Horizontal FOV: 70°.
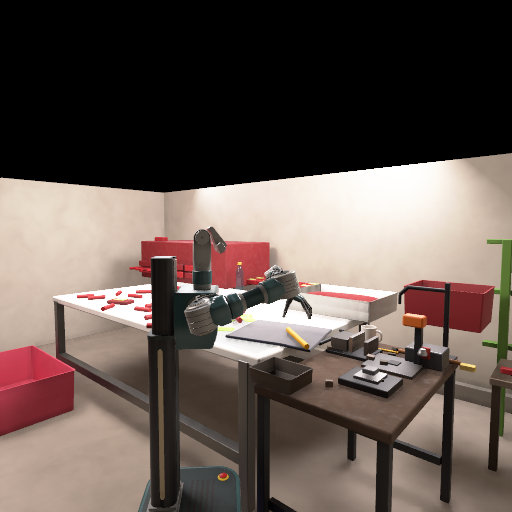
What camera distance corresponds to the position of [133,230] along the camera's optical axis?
4954mm

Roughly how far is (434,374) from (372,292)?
112.8cm

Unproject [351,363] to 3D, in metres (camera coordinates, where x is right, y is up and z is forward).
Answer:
(0.435, -0.490, 1.668)

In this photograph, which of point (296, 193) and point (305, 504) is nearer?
point (305, 504)

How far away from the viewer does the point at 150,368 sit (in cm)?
134.9

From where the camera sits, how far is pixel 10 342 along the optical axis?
12.862 feet

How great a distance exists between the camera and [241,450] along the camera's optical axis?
1674mm

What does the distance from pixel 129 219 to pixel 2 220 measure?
1.448 m

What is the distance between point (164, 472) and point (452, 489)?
4.805ft

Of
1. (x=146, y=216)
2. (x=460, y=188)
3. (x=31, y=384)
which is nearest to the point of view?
(x=31, y=384)

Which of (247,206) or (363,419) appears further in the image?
(247,206)

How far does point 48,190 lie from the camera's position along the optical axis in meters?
4.134

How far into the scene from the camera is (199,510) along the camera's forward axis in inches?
54.78

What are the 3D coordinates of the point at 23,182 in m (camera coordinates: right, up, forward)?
(-2.506, 0.792, 3.944)

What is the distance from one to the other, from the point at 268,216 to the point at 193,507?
3.013m

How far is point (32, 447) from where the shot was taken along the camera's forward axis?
2204mm

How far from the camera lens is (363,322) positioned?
2.382m

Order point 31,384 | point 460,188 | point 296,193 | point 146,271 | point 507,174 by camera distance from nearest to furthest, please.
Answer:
point 31,384
point 507,174
point 460,188
point 296,193
point 146,271

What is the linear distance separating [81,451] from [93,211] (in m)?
3.079

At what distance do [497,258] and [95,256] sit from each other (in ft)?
13.858

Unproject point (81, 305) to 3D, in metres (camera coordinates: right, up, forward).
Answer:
(-1.303, -0.370, 2.732)

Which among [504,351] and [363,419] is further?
[504,351]

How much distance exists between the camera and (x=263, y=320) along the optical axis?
2.187 metres
